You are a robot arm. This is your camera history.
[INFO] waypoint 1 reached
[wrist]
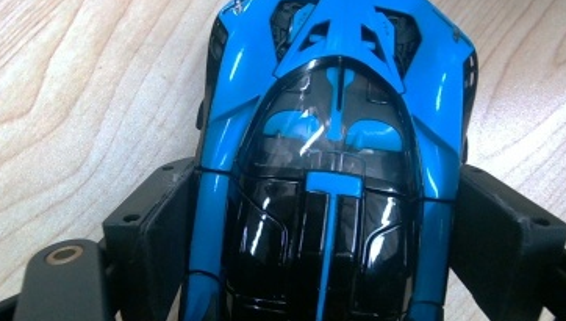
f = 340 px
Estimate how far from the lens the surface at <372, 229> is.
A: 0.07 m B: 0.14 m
A: 0.07 m
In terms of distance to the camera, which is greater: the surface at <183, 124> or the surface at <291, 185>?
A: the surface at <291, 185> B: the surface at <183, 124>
B: the surface at <183, 124>
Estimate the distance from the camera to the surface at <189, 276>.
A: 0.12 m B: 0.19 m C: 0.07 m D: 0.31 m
C: 0.07 m
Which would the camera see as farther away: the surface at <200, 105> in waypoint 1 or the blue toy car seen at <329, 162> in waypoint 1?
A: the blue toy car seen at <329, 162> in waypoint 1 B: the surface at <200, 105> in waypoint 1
B: the surface at <200, 105> in waypoint 1
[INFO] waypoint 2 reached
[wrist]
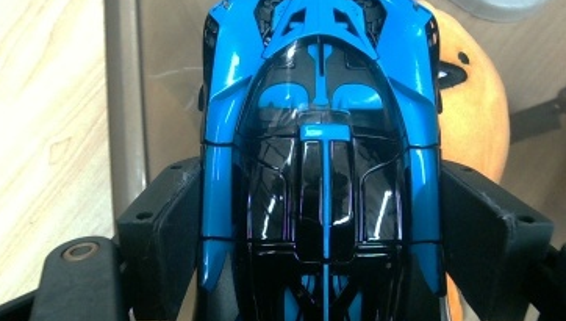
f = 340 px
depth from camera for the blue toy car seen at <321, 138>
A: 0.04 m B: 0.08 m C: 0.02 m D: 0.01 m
B: 0.08 m
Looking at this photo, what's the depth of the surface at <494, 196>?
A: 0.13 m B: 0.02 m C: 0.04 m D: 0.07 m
D: 0.07 m
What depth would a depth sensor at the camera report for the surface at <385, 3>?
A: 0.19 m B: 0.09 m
B: 0.09 m
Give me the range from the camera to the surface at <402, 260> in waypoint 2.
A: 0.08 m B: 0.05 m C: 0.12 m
A: 0.08 m
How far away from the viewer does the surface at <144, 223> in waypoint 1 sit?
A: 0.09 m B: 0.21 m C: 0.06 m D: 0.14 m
C: 0.06 m
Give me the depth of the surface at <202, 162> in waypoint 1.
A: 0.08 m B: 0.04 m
A: 0.08 m
